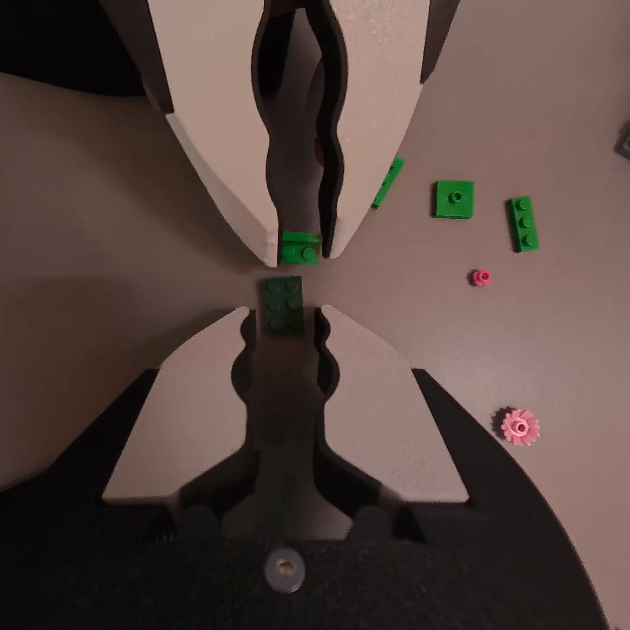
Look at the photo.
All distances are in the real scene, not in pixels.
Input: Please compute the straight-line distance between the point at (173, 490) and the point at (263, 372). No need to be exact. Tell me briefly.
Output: Approximately 9 cm.
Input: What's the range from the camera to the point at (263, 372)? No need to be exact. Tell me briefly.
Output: Close to 15 cm.
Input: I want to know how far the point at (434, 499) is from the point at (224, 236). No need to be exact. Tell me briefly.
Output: Estimated: 13 cm.
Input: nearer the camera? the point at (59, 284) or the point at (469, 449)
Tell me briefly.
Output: I'd say the point at (469, 449).
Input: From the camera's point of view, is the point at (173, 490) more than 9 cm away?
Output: no
